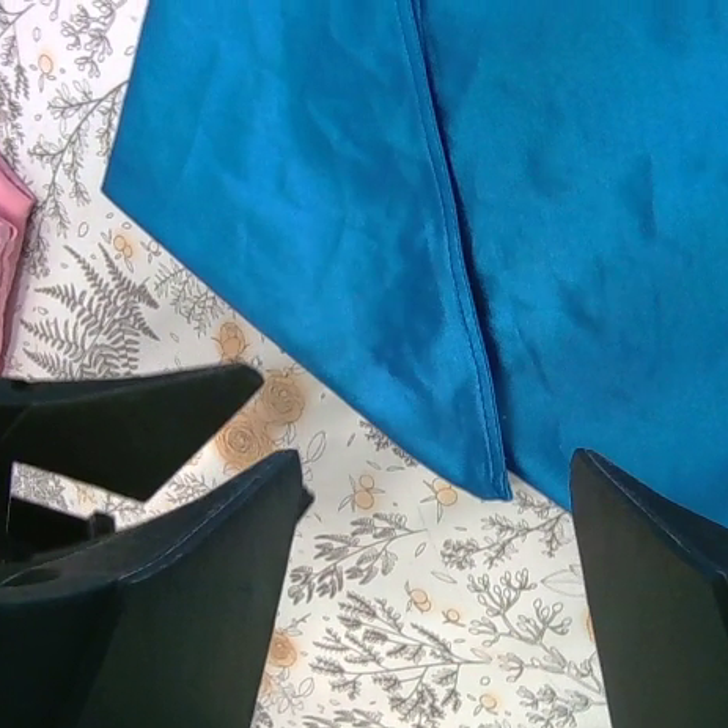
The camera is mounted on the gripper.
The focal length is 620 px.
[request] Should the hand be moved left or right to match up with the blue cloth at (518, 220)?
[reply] right
